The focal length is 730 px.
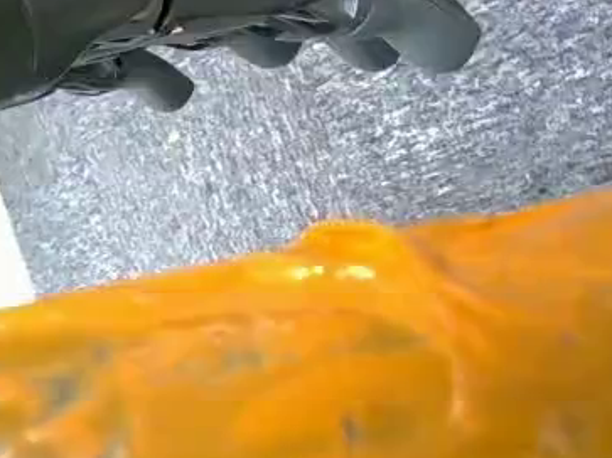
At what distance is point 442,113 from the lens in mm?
740

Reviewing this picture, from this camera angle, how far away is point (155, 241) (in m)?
1.136

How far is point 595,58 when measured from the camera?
0.627 metres

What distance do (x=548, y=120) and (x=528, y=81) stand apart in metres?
0.040

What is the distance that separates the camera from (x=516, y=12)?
2.176 feet

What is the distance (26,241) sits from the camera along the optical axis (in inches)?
57.07

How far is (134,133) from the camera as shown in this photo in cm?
110.4

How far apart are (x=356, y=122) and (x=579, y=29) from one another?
26.1cm

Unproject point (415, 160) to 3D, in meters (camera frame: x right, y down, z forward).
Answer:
(0.115, -0.072, 0.778)

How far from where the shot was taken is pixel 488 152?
71.8cm

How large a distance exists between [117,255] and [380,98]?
62.4cm

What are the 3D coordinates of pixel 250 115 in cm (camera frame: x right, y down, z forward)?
(-7.2, -14.5, 92.7)

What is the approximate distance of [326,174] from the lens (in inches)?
34.10

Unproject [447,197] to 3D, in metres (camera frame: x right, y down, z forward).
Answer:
(0.146, -0.032, 0.761)

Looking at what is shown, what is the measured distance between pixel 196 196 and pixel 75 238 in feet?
1.256

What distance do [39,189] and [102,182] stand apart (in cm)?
22.7

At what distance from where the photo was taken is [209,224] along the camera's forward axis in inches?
40.85
